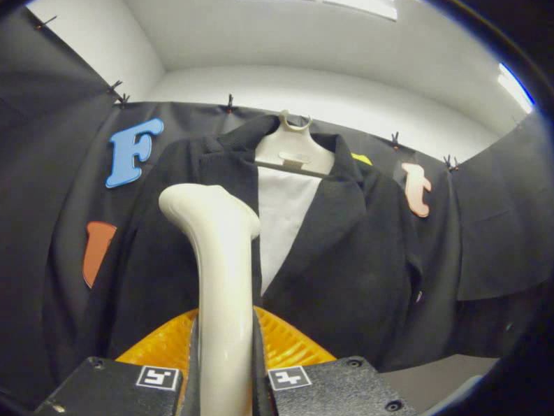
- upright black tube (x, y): upright black tube not visible
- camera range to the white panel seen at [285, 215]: 262 mm
